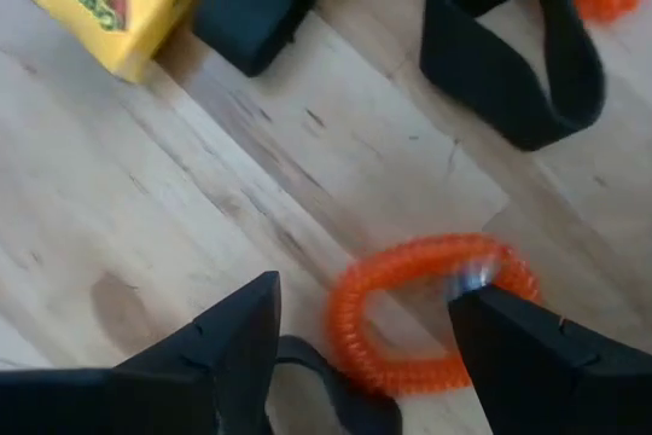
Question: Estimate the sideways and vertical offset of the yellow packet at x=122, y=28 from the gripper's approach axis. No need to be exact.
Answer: To line the gripper up with the yellow packet at x=122, y=28 in its own frame, it should move 7 cm to the left and 7 cm up.

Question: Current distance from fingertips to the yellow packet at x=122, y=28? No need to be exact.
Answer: The yellow packet at x=122, y=28 lies roughly 10 cm from the fingertips.

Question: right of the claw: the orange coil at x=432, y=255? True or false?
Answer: True.

